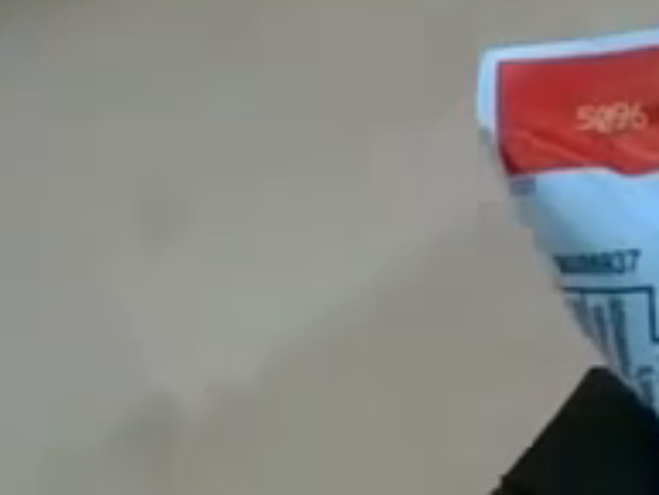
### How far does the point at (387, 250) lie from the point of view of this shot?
0.228 m.

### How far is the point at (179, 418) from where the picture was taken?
0.226 m.

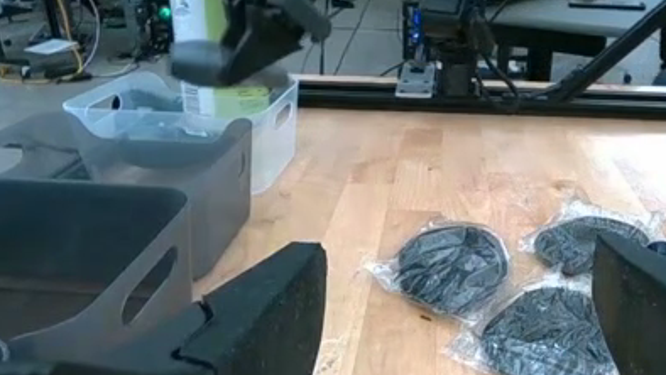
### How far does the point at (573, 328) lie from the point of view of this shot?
0.325 m.

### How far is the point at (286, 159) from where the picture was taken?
0.594 m.

